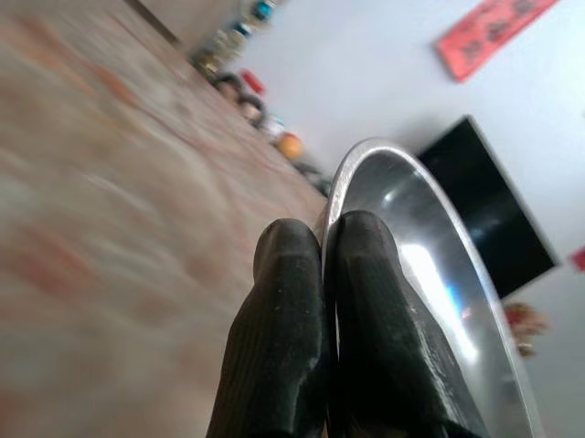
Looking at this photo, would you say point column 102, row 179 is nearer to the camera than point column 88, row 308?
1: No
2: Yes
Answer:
1
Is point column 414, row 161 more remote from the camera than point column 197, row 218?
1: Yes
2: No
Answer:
2
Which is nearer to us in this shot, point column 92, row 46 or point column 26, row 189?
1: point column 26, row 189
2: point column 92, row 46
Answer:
1
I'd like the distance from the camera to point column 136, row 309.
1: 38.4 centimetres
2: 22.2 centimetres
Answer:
2
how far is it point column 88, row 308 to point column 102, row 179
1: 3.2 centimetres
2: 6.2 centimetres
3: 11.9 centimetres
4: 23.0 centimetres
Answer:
3
